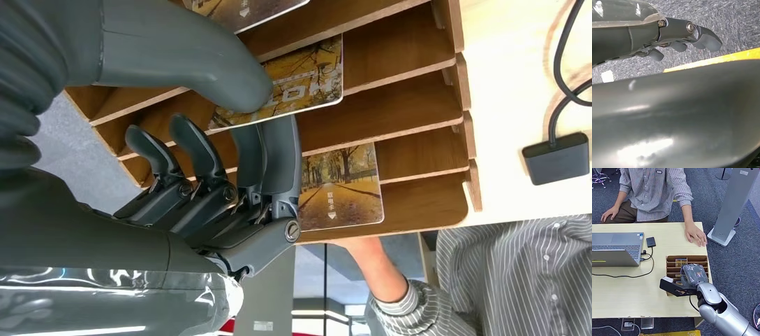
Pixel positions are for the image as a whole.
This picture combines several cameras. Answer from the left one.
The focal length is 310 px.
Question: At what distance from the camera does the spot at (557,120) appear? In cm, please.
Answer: 29 centimeters.

